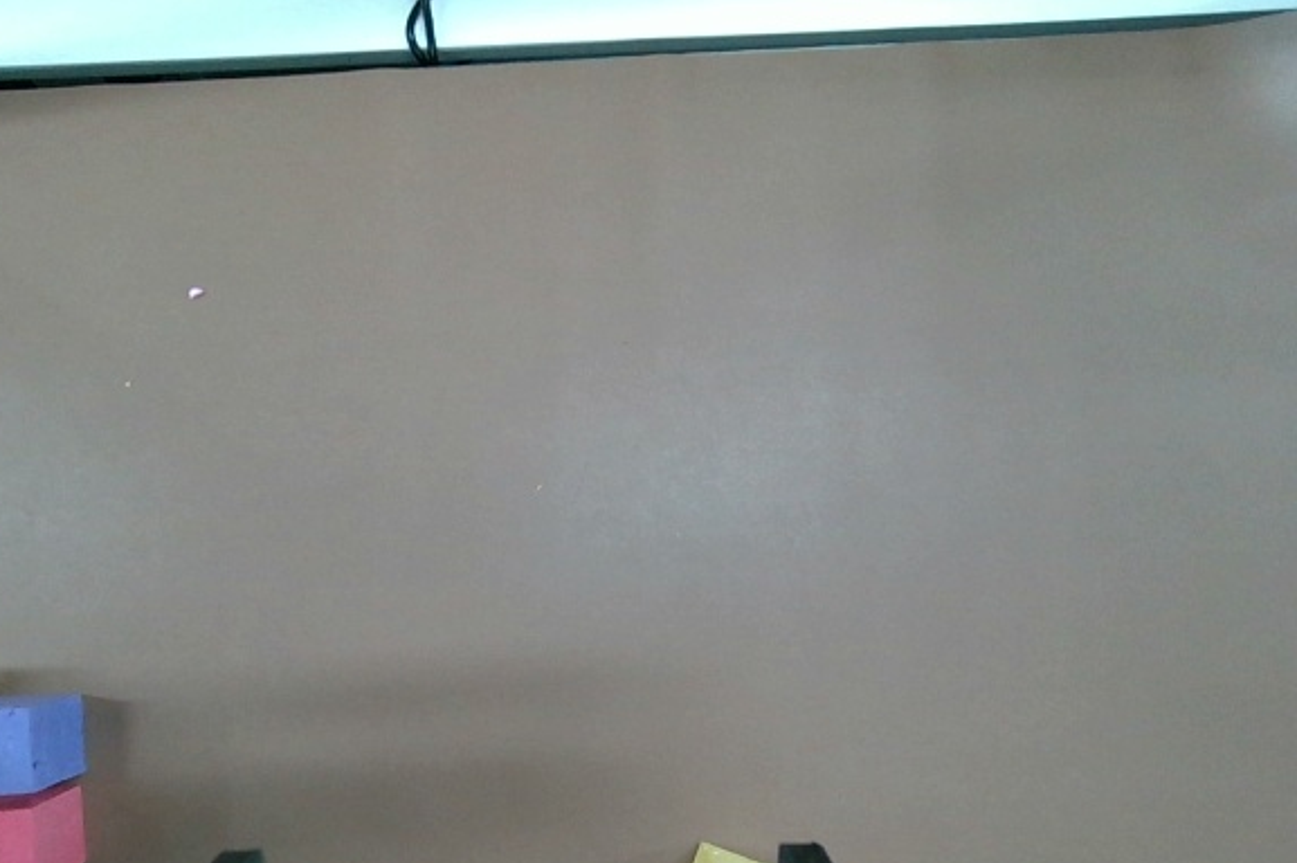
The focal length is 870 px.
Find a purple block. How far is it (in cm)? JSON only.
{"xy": [10, 745], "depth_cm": 58.2}
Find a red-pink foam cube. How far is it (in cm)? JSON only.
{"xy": [10, 846], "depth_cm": 58.3}
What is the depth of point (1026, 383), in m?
0.634
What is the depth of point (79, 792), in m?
0.638
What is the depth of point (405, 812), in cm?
64.0
